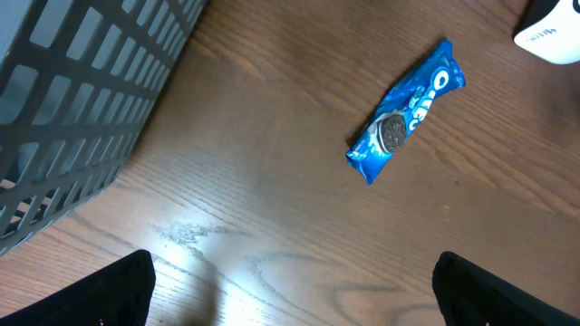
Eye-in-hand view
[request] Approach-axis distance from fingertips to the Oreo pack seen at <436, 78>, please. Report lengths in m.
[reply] about 0.276 m
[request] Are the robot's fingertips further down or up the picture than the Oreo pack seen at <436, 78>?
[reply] down
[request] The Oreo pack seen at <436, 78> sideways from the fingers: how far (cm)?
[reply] right by 16.7 cm
